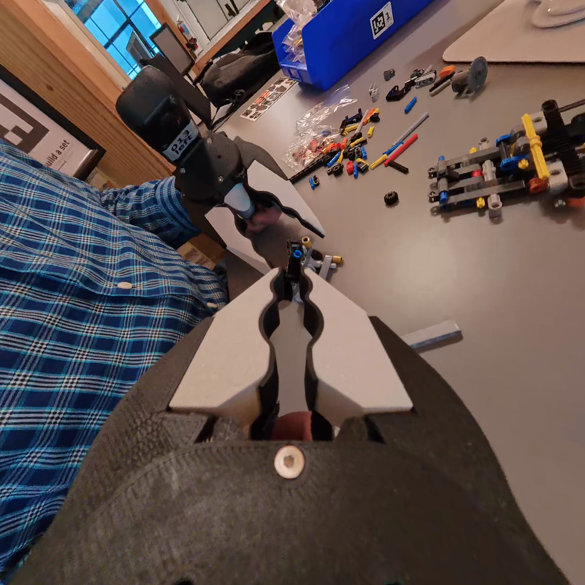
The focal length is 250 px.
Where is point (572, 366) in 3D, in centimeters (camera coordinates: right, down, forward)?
(14.5, 3.8, 12.7)

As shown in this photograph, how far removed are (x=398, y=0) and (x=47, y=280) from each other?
66.4 centimetres

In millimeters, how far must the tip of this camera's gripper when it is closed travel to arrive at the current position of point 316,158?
292

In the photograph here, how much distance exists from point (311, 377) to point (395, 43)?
0.62 meters

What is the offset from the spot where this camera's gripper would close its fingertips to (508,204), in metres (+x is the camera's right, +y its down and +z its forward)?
(0.164, -0.052, 0.035)

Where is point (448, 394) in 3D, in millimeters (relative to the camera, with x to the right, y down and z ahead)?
(43, 28, 67)

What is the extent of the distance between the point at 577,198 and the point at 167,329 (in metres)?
0.32

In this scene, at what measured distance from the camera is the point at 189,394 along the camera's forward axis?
66mm

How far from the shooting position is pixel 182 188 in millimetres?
250

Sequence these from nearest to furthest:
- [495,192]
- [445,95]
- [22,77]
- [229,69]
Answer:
[495,192]
[445,95]
[22,77]
[229,69]

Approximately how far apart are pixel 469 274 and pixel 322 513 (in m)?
0.19

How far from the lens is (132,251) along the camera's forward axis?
26.8 cm

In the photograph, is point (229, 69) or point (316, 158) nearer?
point (316, 158)

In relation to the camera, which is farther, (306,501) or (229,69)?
(229,69)

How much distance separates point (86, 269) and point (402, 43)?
0.59m

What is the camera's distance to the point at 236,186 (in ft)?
0.85

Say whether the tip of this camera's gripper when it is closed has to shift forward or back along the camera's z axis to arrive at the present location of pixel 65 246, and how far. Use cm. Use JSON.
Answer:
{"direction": "forward", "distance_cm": 6.9}

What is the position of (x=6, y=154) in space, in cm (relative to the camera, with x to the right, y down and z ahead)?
(-29.4, -14.2, 25.2)

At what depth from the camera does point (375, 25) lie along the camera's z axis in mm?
439

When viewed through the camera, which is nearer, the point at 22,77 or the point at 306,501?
the point at 306,501

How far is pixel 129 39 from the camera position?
1305 mm

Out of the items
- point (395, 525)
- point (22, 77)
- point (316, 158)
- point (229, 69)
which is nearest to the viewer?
point (395, 525)

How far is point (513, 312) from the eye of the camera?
15.2cm

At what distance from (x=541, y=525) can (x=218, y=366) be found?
0.516 feet

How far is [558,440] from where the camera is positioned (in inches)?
4.61

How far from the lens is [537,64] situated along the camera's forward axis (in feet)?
0.80

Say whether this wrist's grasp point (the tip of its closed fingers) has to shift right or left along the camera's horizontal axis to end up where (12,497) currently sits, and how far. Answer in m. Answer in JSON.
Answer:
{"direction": "left", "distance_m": 0.165}
